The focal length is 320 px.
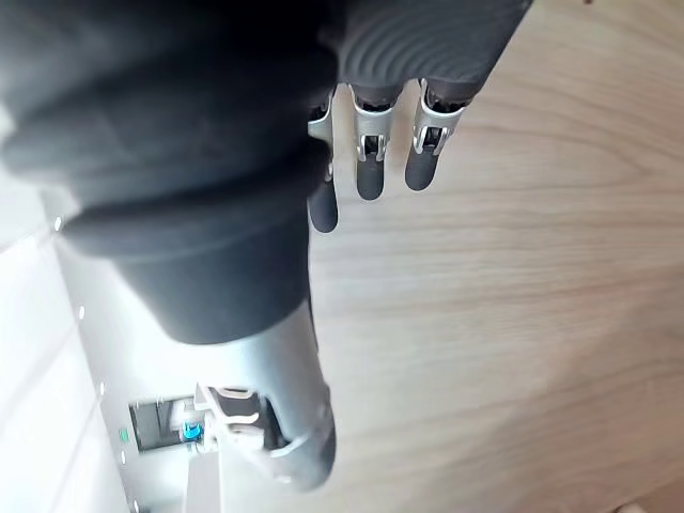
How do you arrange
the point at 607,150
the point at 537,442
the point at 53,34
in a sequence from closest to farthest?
the point at 53,34, the point at 607,150, the point at 537,442

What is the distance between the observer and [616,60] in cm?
19.1

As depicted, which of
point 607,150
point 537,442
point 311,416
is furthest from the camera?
point 537,442

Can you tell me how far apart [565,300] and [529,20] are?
0.172 metres

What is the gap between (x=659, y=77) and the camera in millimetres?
206

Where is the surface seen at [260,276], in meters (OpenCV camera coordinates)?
(-0.013, 0.001, 0.059)

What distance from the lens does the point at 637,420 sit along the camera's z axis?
0.912ft

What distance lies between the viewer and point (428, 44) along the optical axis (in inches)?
2.44

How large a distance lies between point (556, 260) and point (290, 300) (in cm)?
21.3

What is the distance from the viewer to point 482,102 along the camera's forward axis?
0.554ft

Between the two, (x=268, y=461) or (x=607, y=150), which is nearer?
(x=268, y=461)

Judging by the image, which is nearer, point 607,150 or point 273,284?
point 273,284

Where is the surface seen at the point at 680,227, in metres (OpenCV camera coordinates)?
(0.268, -0.032, 0.244)

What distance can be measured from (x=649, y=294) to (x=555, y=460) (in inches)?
5.87

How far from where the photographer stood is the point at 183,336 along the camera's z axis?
6.1 centimetres

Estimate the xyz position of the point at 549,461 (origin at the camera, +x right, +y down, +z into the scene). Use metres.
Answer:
(0.170, 0.151, 0.252)

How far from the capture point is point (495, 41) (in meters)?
0.065

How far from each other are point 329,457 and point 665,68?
0.312m

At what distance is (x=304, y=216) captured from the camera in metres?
0.064

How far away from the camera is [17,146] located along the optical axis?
42 mm

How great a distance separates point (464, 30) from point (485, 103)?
0.422ft

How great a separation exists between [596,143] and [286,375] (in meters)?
0.240
